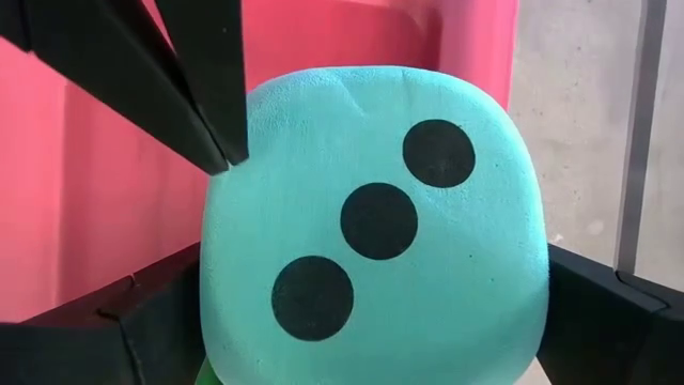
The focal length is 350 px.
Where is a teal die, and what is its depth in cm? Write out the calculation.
Pixel: (373, 224)
Edge pixels: (204, 225), (543, 225)
Span in the image = 543 - 204 = 339 px
Actual span: about 7.5 cm
Depth = focal length * actual span / span in the image = 350 * 7.5 / 339 = 7.7 cm
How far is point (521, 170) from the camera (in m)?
0.079
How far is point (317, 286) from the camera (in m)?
0.074
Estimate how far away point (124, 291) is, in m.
0.068
